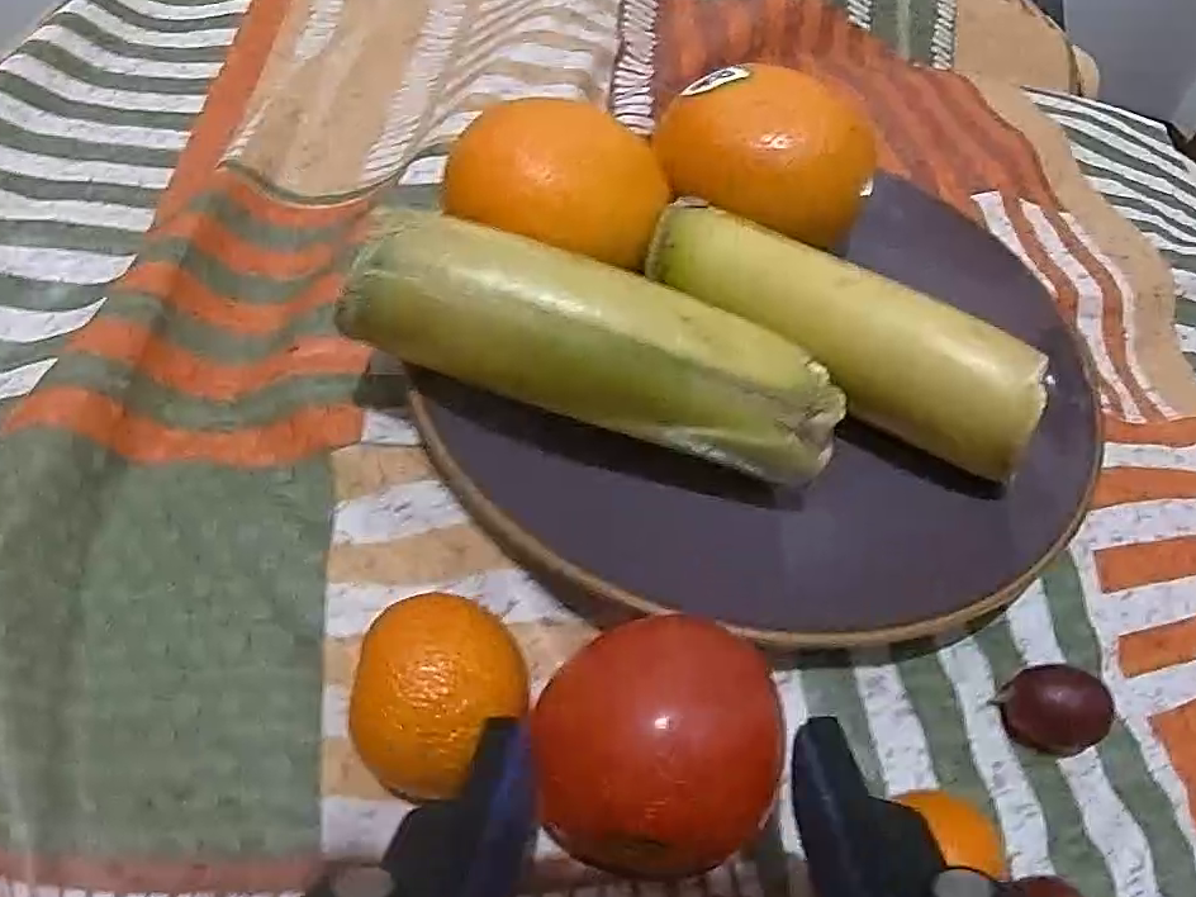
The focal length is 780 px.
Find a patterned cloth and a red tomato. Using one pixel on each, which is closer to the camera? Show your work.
Patterned cloth: pixel (70, 506), depth ≈ 14.7 cm
Red tomato: pixel (661, 729), depth ≈ 11.7 cm
Depths: 11.7 < 14.7
Closer to the camera: red tomato
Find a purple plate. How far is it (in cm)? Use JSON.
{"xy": [893, 545], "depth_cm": 17.9}
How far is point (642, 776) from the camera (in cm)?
11.6
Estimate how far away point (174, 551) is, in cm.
15.6
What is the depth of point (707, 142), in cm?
19.9
